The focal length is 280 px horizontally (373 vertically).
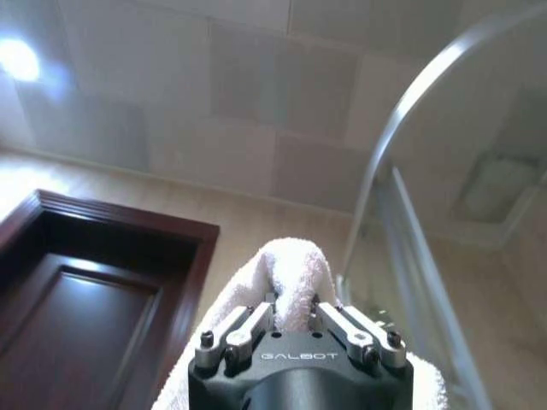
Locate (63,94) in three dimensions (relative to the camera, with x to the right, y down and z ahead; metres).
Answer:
(-0.988, -0.400, 1.279)

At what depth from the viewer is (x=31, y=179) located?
1.30 m

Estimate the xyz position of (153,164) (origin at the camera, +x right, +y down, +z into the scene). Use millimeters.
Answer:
(-624, -171, 1406)

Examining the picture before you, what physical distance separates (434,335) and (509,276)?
1.16 metres

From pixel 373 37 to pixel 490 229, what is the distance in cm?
93.6

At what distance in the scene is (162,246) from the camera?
3.962 ft

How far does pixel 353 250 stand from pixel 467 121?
2.165ft

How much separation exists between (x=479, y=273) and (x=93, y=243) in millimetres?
1754

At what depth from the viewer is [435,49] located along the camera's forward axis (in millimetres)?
1045

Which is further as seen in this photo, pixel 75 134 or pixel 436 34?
pixel 75 134

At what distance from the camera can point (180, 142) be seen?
134.1 centimetres

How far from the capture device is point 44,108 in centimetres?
131.8

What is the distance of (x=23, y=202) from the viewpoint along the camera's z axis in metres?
1.17

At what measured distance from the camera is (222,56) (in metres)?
1.16

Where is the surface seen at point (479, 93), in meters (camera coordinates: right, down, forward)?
(0.811, -0.346, 1.102)

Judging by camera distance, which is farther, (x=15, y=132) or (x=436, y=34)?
(x=15, y=132)

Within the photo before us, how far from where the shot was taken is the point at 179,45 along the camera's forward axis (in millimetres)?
1149

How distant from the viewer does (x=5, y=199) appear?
1207 mm

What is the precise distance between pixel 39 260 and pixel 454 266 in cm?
183.7

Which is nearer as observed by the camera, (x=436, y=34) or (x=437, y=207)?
(x=436, y=34)

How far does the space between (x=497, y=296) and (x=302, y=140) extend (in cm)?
99.6
